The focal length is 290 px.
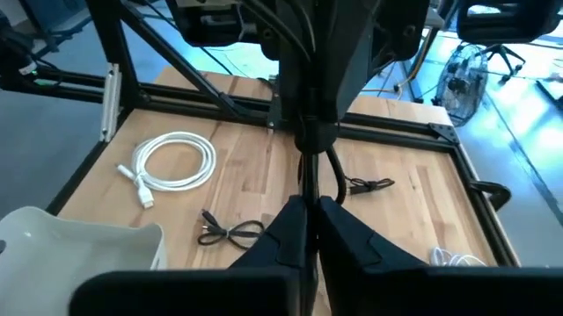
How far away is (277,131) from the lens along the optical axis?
2.112 feet

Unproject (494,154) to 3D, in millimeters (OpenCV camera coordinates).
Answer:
(1550, -34, 2108)

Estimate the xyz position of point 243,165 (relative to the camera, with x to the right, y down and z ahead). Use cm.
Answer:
(-8.6, 1.4, 56.5)

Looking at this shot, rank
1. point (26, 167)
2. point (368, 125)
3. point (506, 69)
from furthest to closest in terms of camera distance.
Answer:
point (506, 69) > point (26, 167) > point (368, 125)

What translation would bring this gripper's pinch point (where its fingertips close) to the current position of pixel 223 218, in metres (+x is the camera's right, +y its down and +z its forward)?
(-0.117, 0.082, 0.372)

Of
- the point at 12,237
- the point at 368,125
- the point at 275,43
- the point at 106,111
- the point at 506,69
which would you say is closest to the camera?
the point at 275,43

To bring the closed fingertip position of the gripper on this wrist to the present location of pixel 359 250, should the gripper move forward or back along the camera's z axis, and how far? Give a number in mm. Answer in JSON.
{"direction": "back", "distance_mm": 44}

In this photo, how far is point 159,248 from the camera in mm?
352

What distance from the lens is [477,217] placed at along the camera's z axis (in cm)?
54.6

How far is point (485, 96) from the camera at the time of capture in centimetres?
266.8

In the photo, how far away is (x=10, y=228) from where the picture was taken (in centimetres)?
35.6

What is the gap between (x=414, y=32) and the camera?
0.130 meters

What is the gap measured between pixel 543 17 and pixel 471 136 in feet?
8.127

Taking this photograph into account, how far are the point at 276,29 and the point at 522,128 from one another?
303.5 cm

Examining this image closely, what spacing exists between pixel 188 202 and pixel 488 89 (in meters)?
3.238

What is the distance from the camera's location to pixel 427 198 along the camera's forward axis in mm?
563

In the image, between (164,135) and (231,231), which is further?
(164,135)

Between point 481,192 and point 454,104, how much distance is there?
5.451ft

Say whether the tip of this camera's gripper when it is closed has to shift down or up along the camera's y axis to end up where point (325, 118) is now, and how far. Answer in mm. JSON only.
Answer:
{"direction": "up", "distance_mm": 32}

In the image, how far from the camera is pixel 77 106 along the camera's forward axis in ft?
6.009

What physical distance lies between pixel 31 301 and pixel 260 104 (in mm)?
516

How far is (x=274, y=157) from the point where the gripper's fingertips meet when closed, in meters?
0.483

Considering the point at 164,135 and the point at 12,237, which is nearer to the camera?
the point at 12,237

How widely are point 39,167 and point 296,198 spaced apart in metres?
1.900

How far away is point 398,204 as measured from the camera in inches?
21.45

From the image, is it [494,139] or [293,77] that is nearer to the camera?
[293,77]

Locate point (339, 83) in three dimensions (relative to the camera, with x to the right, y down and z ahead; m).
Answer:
(0.016, -0.024, 0.090)
